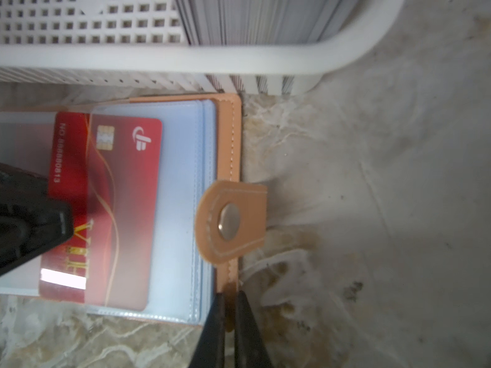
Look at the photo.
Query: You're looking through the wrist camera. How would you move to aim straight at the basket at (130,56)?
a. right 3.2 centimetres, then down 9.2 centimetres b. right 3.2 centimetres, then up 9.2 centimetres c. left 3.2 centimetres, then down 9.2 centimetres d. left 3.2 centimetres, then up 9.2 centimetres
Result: d. left 3.2 centimetres, then up 9.2 centimetres
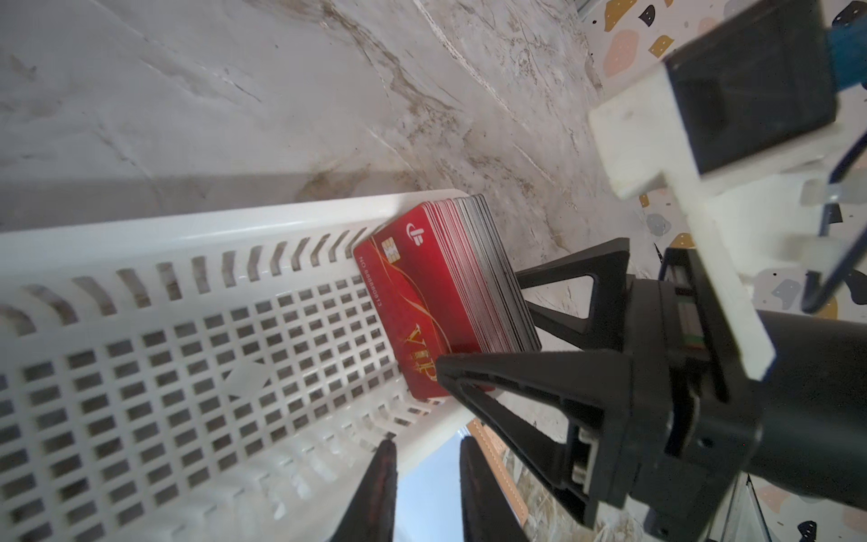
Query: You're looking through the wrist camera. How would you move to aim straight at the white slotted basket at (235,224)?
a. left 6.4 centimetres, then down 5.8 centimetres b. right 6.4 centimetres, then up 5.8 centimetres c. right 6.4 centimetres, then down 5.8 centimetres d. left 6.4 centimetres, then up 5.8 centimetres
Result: d. left 6.4 centimetres, then up 5.8 centimetres
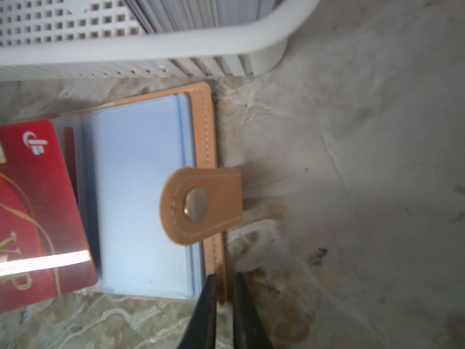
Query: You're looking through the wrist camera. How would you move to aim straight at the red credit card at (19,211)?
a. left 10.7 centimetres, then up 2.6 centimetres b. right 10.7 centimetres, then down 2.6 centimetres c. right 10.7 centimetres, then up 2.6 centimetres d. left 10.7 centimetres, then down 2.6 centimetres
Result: a. left 10.7 centimetres, then up 2.6 centimetres
